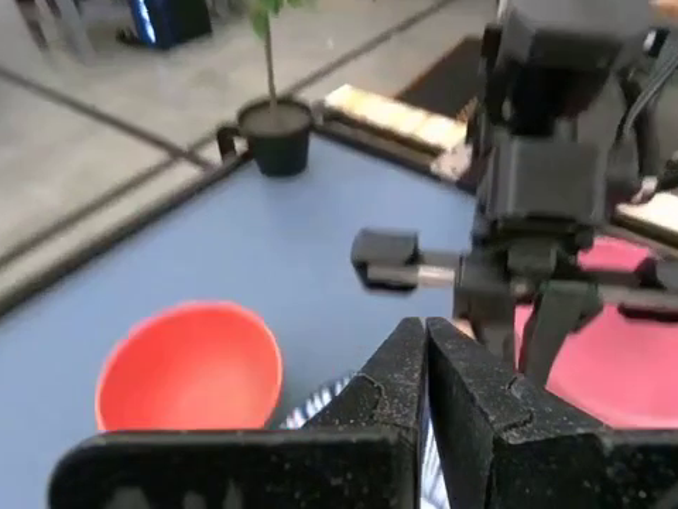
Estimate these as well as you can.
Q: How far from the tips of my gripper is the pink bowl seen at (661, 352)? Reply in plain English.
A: The fingertips are 28.1cm from the pink bowl seen at (661, 352).
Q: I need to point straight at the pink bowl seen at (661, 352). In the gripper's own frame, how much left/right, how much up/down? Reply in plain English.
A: The alignment correction needed for the pink bowl seen at (661, 352) in the gripper's own frame is 18.5cm right and 11.3cm down.
